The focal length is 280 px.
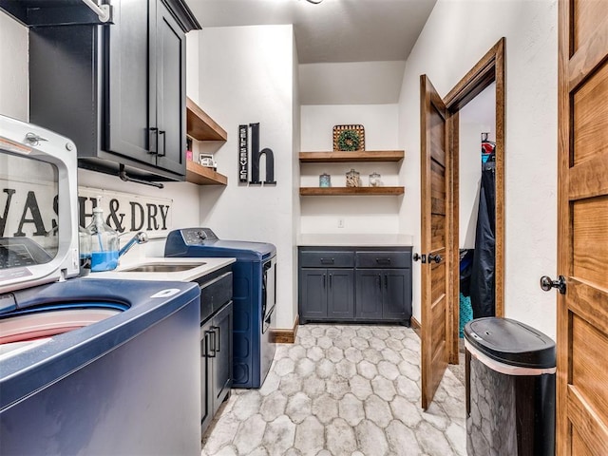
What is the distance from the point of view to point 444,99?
2.21m

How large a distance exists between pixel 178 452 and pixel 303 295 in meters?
2.30

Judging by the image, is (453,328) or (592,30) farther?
(453,328)

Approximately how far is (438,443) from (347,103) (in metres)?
3.49

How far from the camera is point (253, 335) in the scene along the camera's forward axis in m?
1.91

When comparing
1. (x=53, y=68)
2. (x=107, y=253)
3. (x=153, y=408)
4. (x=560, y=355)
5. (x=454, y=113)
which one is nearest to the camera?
(x=153, y=408)

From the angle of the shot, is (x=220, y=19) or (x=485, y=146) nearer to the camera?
(x=220, y=19)

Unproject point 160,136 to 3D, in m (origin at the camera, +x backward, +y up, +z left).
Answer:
(-1.47, 0.48, 0.76)

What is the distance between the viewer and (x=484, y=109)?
2.83m

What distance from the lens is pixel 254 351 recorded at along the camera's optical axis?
1.92 meters

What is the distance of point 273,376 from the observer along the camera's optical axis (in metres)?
2.09

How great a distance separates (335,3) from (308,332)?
3.05 meters

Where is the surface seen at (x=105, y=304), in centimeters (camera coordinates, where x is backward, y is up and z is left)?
(-88, -24, 63)

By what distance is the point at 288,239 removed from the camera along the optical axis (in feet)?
8.71

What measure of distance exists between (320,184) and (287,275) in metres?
1.39

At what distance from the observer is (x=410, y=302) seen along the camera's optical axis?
3.06m

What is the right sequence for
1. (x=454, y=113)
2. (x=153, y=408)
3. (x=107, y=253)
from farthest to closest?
(x=454, y=113) > (x=107, y=253) > (x=153, y=408)

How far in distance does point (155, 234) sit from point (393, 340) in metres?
2.31

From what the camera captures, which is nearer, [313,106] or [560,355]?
[560,355]

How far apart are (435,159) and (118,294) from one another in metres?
1.92

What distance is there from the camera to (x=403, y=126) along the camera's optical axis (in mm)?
3352

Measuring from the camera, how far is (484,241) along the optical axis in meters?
2.68

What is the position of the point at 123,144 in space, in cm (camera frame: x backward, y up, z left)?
(-120, 36, 78)
